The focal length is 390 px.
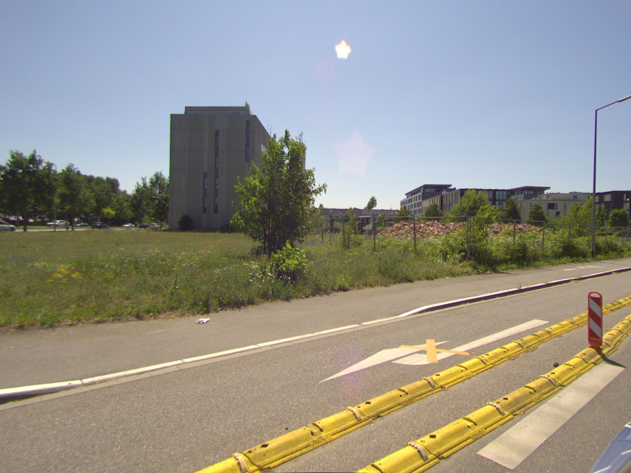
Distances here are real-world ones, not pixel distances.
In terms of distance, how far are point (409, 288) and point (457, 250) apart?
5912 mm

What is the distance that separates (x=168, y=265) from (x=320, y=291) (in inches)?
195

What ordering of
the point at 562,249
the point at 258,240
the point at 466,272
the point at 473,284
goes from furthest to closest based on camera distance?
the point at 562,249 → the point at 258,240 → the point at 466,272 → the point at 473,284

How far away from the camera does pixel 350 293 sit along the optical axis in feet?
28.9

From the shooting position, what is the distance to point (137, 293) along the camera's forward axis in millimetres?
7597

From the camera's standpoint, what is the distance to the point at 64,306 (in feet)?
21.6

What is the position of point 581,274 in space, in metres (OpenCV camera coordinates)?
(9.65, 1.31, 14.01)

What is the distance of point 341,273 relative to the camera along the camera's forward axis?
1004 centimetres

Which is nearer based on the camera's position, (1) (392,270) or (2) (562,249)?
(1) (392,270)

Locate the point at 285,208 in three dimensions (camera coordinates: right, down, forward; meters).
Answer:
(-1.31, -1.16, 16.97)

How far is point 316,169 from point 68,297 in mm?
11605

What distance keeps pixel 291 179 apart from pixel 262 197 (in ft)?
7.43

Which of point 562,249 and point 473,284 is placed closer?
point 473,284

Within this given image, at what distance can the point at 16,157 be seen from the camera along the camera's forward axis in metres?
50.5

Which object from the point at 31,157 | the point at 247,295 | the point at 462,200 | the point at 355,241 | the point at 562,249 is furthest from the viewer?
the point at 462,200

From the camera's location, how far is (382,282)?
10230mm

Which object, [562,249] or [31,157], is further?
[31,157]

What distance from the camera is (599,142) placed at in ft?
71.1

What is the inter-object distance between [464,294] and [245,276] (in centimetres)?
500

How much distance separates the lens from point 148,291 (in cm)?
791

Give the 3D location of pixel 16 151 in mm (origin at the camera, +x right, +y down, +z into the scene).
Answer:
(-39759, -10943, 52821)

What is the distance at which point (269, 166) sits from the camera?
16.2m

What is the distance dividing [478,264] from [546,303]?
17.7 feet
